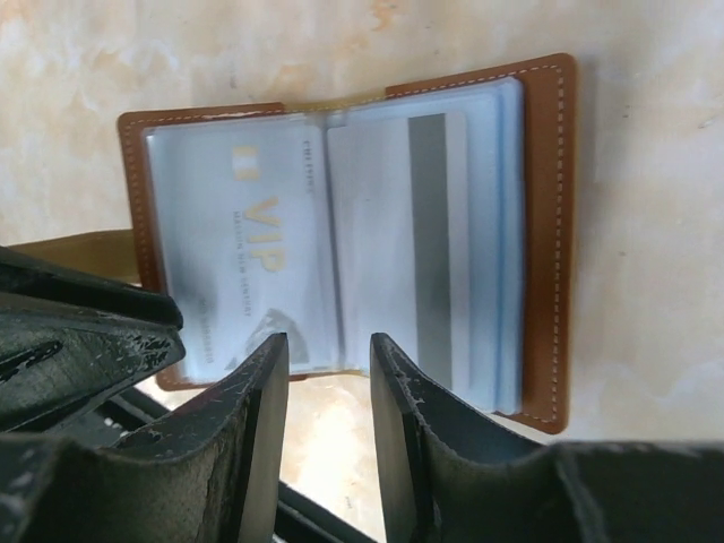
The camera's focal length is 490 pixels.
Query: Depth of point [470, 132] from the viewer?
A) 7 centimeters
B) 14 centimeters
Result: B) 14 centimeters
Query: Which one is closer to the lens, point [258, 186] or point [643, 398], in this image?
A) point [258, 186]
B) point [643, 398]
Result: B) point [643, 398]
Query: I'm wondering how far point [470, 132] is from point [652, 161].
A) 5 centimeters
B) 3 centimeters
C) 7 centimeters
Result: A) 5 centimeters
